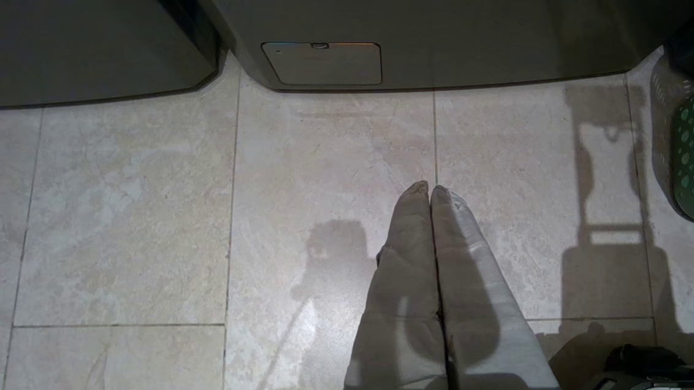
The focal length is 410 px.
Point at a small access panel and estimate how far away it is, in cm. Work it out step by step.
Pixel: (321, 62)
Endpoints: (270, 63), (380, 64)
Apparent span = √((380 - 270)² + (64 - 63)²) = 110 px
Physical span ≈ 15.9 cm
Distance = focal length × physical span / apparent span = 410 × 15.9 / 110 = 59.3 cm
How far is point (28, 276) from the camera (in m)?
0.617
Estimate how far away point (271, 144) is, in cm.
65.3
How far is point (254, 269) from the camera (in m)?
0.619
